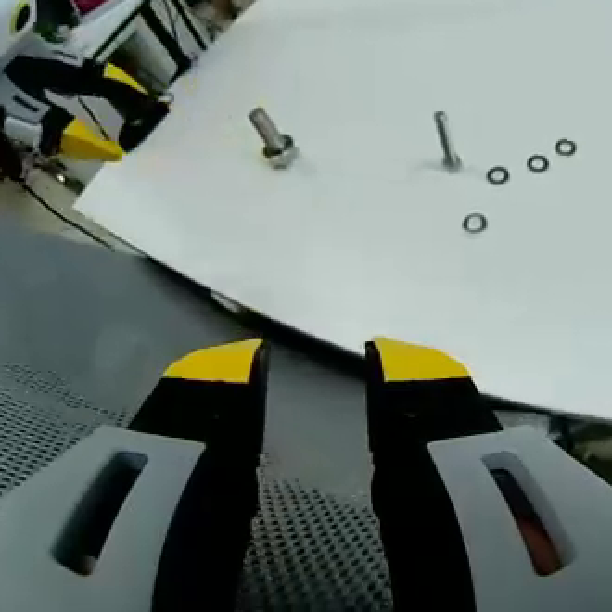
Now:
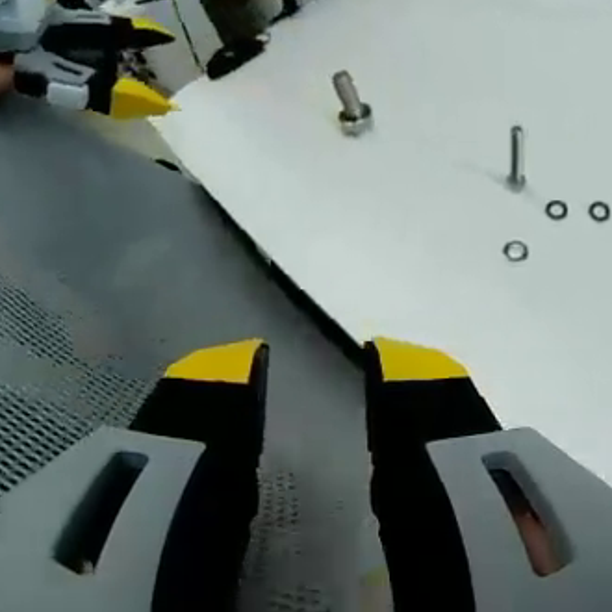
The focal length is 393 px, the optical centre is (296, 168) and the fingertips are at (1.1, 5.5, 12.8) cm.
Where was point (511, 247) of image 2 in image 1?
[468, 220]
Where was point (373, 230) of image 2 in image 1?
[329, 248]
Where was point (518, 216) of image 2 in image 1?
[461, 192]
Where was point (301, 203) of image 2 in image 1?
[250, 244]
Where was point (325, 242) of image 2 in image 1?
[286, 273]
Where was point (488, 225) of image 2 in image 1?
[435, 210]
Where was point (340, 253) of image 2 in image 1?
[303, 278]
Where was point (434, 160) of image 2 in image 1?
[367, 167]
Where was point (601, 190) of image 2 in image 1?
[533, 145]
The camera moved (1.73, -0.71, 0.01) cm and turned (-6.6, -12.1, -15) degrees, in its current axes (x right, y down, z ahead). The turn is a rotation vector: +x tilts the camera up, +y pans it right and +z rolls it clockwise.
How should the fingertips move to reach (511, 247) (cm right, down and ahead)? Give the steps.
In image 1: (468, 220)
Lens distortion: too large to triangulate
Depth by eye ≈ 25.4 cm
Right of the camera ≈ 15.8 cm
Down from the camera ≈ 5.9 cm
From the fingertips = (right, down, depth) − fingertips = (15.8, 5.9, 25.4) − (1.1, 5.5, 12.8) = (14.7, 0.4, 12.6) cm
If I closed now, would that point be between the fingertips? no
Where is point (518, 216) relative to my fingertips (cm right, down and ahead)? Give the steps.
In image 1: (461, 192)
Lens distortion: too large to triangulate
Depth by eye ≈ 27.0 cm
Right of the camera ≈ 17.4 cm
Down from the camera ≈ 3.7 cm
From the fingertips = (right, down, depth) − fingertips = (17.4, 3.7, 27.0) − (1.1, 5.5, 12.8) = (16.3, -1.8, 14.2) cm
If I closed now, would that point be between the fingertips? no
